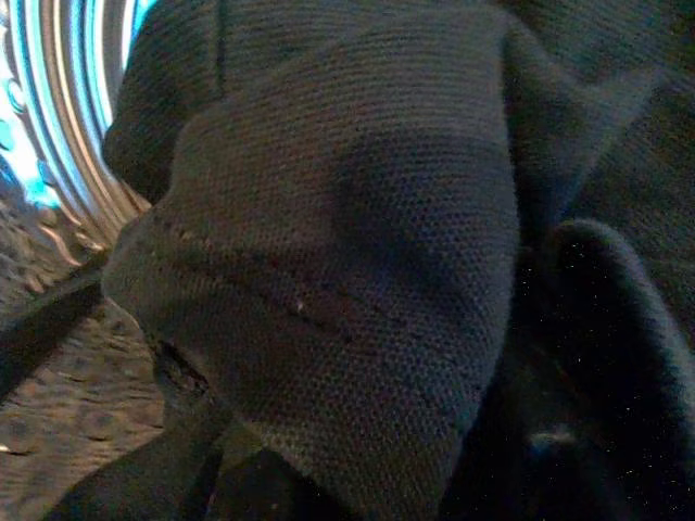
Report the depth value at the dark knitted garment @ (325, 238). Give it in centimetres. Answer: roughly 5.7 cm
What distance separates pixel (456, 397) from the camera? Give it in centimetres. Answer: roughly 5.4 cm
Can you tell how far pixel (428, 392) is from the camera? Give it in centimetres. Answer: roughly 5.3 cm
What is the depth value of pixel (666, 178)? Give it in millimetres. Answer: roughly 71 mm
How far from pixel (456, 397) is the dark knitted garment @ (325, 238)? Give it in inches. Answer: roughly 1.0 in
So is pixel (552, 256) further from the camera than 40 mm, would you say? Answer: yes
